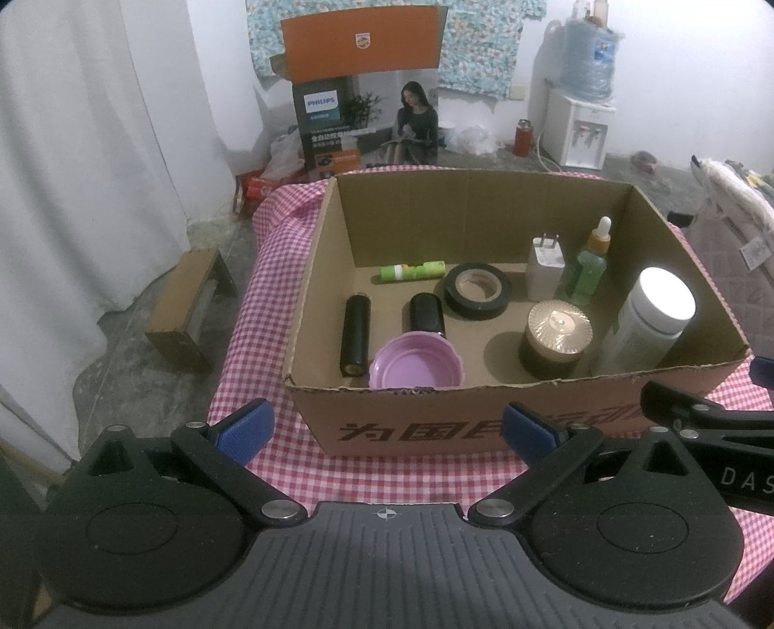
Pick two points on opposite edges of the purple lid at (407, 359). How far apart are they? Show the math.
Physical size ≈ 6.3 cm
Endpoints: (373, 360), (461, 359)
Size in pixels = √((461 - 373)² + (360 - 359)²) = 88 px
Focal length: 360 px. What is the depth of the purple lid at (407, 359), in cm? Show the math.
Distance from the camera = focal length × physical size / size in pixels = 360 × 6.3 / 88 = 25.8 cm
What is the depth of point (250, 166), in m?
1.32
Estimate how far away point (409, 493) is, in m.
0.22
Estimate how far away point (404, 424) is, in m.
0.19
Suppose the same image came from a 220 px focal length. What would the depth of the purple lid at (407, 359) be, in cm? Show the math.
Distance from the camera = focal length × physical size / size in pixels = 220 × 6.3 / 88 = 15.8 cm
